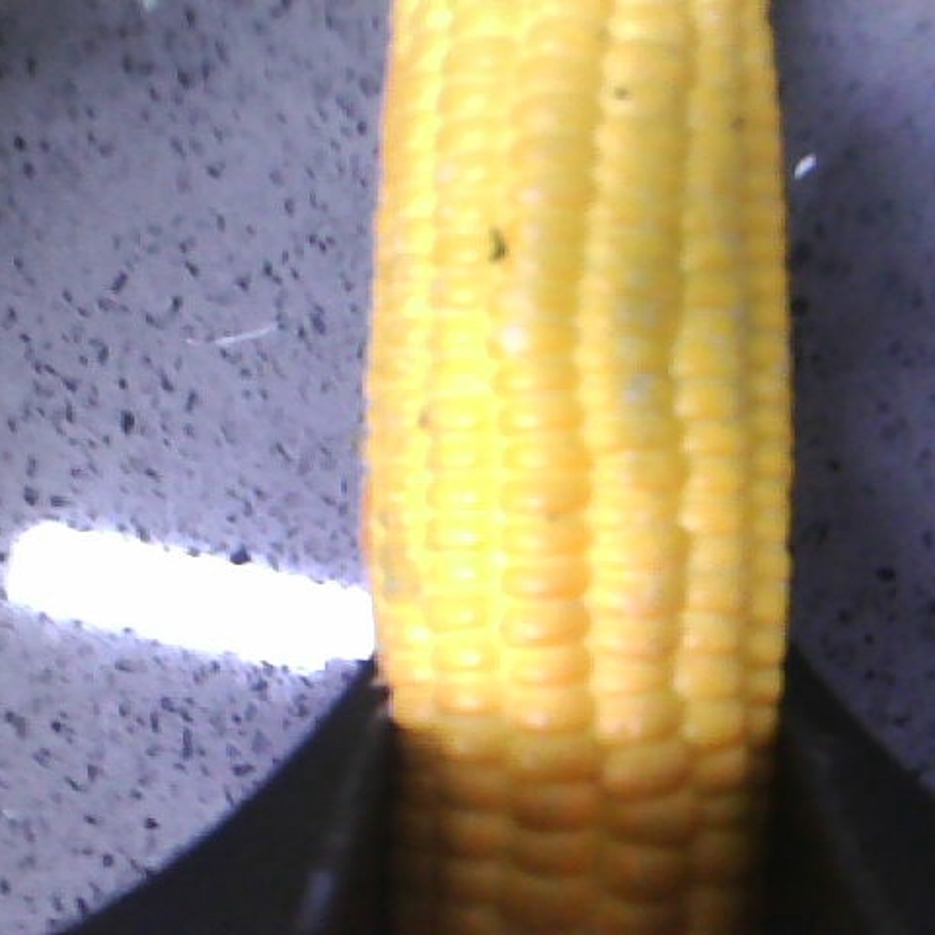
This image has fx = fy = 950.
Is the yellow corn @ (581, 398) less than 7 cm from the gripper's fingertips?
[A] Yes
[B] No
[A] Yes
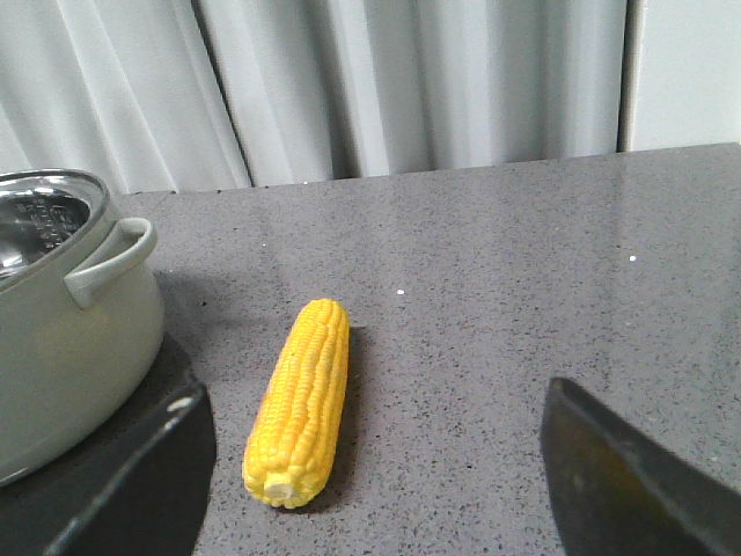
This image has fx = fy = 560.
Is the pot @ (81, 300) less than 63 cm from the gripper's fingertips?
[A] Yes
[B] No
[A] Yes
